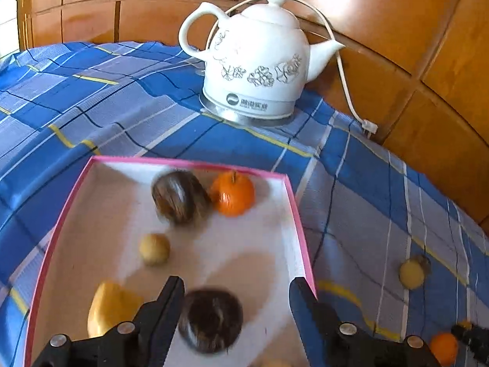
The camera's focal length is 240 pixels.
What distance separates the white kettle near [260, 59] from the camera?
24.7 cm.
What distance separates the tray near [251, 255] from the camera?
19.6 cm.
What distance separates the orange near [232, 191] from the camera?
19.3 cm.
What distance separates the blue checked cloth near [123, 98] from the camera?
28.7 cm.
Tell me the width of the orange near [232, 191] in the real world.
3.6 cm.
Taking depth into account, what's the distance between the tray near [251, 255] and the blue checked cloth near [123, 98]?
28.3 cm.
